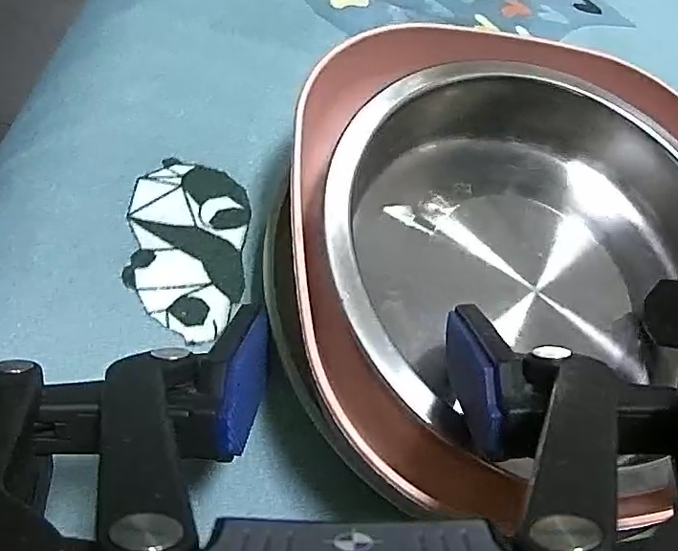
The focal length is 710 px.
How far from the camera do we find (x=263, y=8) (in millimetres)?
228

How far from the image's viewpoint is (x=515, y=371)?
11.4 cm

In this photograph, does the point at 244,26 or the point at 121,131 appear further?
the point at 244,26

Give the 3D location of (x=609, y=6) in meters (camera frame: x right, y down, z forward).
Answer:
(0.119, -0.114, 0.281)

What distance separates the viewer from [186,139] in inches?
7.65

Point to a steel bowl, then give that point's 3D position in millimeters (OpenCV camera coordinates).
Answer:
[507,206], at (46, -18, 193)

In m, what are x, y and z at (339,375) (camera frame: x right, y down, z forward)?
(0.000, 0.019, 0.137)

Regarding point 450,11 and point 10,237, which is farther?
point 450,11

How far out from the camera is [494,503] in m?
0.127

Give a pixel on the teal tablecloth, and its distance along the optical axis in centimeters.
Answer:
(124, 53), 20.5 centimeters

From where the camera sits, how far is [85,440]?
0.097 meters

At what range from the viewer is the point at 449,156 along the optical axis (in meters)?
0.190

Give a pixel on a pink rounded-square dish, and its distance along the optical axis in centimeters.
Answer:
(354, 70), 17.1 centimeters

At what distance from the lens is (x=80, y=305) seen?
16.3cm

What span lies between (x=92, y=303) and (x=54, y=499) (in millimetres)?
49

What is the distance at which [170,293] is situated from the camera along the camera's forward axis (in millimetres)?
170

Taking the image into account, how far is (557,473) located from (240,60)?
173 millimetres

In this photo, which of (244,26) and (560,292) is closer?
(560,292)

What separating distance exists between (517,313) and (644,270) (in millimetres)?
44
